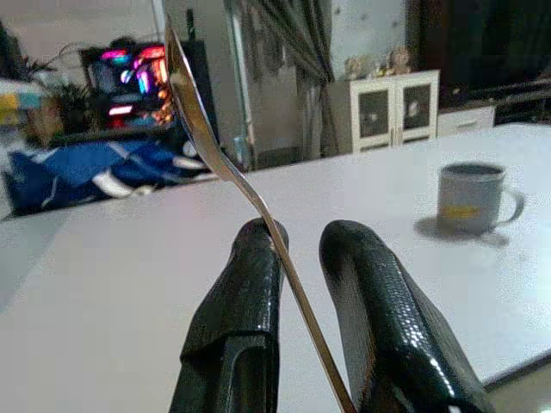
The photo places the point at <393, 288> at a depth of 66 mm.
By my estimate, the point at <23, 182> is 871 mm from the camera.
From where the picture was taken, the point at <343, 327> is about 84 mm away.
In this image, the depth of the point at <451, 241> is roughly 477 mm.
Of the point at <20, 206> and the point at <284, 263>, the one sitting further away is the point at <20, 206>.
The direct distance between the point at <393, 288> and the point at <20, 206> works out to 1066 mm.
